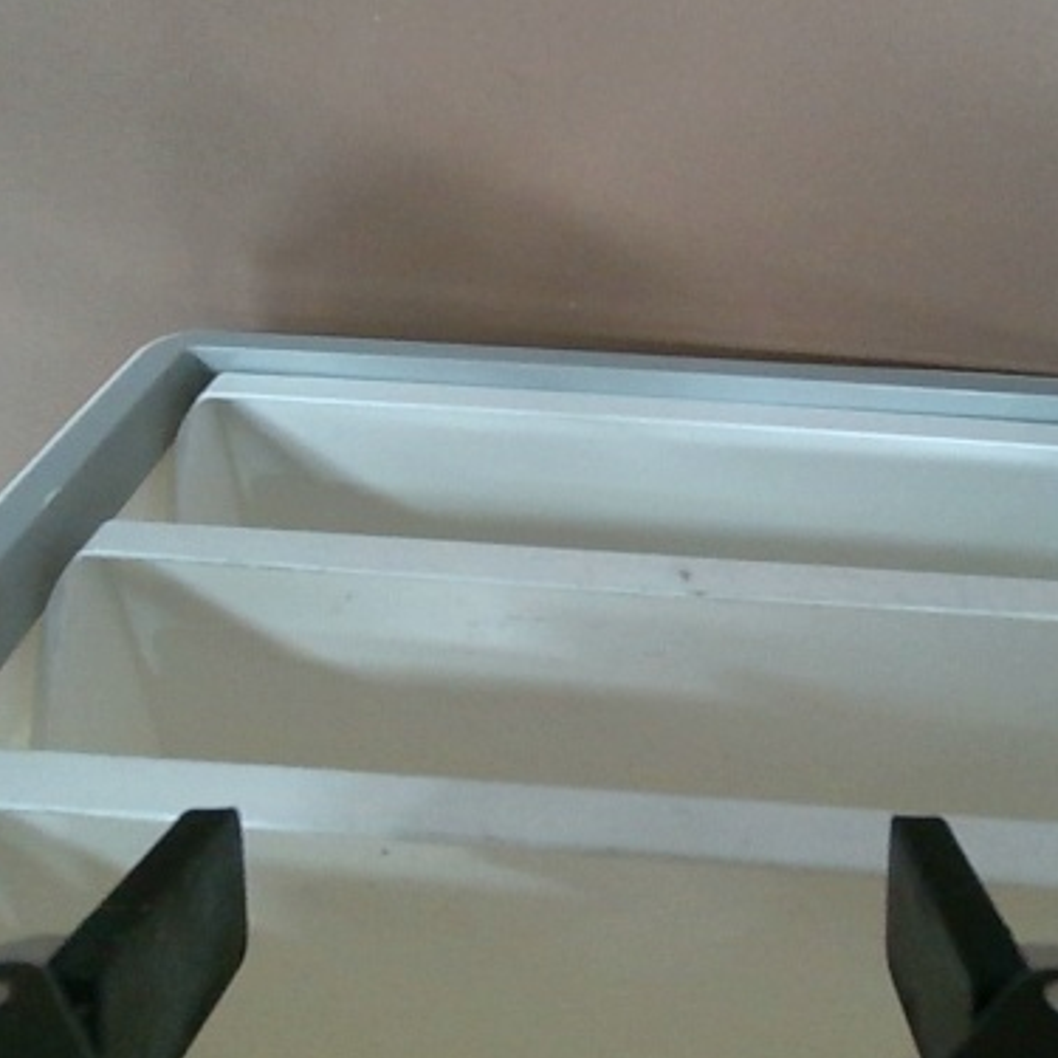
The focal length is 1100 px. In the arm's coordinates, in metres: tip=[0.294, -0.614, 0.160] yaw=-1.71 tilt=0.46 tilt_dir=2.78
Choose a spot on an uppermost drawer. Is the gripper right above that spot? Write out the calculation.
Uppermost drawer: at (658, 822)
Where the gripper would land: (574, 847)
Error right in the picture ~ 0.012 m
Error up in the picture ~ 0.000 m
Picture right, in the arm's axes = (cos(yaw), sin(yaw)) = (cos(-1.71), sin(-1.71)) = (-0.139, -0.990)
Picture up, in the arm's axes = (-sin(yaw), cos(yaw)) = (0.990, -0.139)
Move = error right * picture right + error up * picture up = 0.012 * (-0.139, -0.990) + 0.000 * (0.990, -0.139) = (-0.002, -0.012) m
New position = tip + move = (0.294, -0.614) + (-0.002, -0.012) = (0.292, -0.626) m
Length of the move = sqrt((-0.002)**2 + (-0.012)**2) = 0.012 m
Lined up (within 0.02 m)? 0.012 < 0.02, so yes
